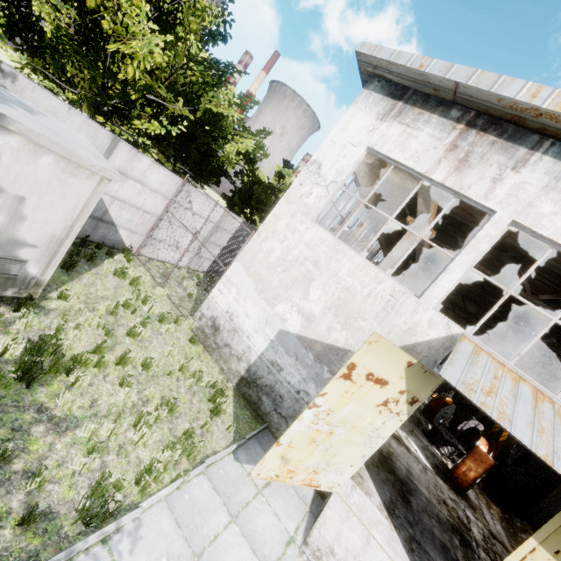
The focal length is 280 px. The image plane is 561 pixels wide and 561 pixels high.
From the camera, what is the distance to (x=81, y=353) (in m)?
5.96

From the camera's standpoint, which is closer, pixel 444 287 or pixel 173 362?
pixel 444 287

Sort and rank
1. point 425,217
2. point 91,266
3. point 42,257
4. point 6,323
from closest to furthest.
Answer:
point 6,323, point 42,257, point 91,266, point 425,217

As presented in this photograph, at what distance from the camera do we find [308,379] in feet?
25.2

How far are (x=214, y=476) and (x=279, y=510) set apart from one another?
165cm

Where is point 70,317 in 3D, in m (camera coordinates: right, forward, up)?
(-4.94, 6.61, -0.88)

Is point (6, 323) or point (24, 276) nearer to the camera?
point (6, 323)

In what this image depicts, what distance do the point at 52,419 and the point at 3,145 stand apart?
443 cm

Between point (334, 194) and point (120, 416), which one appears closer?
point (120, 416)

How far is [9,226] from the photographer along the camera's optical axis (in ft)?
16.7

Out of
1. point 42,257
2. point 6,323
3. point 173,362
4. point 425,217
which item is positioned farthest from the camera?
point 425,217

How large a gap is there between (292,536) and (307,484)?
0.97 meters

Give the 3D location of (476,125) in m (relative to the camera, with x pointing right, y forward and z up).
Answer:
(4.85, 6.94, 3.83)

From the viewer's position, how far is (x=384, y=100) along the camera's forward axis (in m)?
8.05

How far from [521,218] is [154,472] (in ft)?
29.0

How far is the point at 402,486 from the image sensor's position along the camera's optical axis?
31.1 ft

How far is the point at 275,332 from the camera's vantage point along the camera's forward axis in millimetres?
8320

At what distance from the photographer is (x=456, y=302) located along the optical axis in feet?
102

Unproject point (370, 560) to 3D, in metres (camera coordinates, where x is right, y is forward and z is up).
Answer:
(1.93, 6.03, -6.02)

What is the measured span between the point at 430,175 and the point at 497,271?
11659 mm

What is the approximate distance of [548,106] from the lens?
5.85 meters

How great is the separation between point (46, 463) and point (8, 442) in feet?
1.95

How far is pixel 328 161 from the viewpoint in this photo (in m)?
8.49
